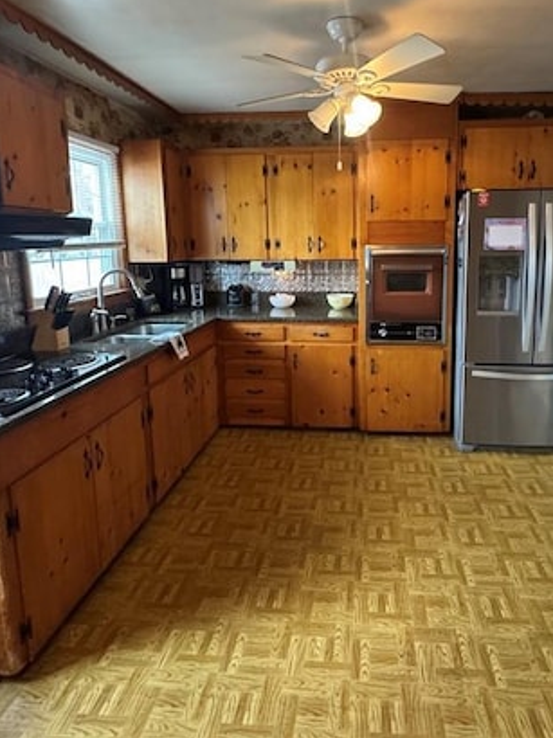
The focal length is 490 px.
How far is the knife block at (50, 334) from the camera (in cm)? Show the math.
Edges: (50, 312), (50, 352)
Physical span ≈ 21.2 cm
Span in the image = 352 − 312 = 40 px
Depth = focal length × physical span ÷ span in the image = 490 × 21.2 ÷ 40 = 259.7 cm
